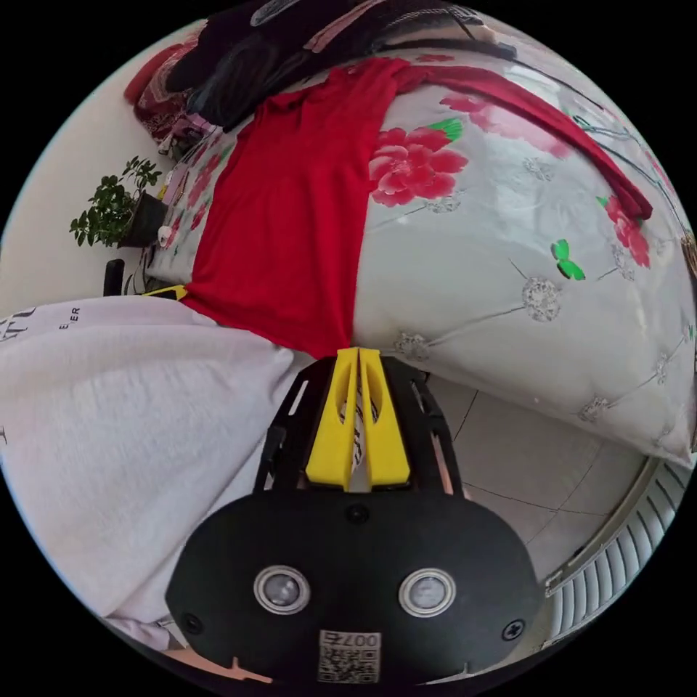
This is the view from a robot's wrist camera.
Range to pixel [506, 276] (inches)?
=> 4.7 in
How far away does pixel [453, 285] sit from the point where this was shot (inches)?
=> 5.6 in
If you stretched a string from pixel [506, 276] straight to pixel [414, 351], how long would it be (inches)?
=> 3.9 in
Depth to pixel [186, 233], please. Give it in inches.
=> 15.2 in
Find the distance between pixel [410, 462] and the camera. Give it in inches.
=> 2.4 in
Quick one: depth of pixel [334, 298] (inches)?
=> 7.3 in
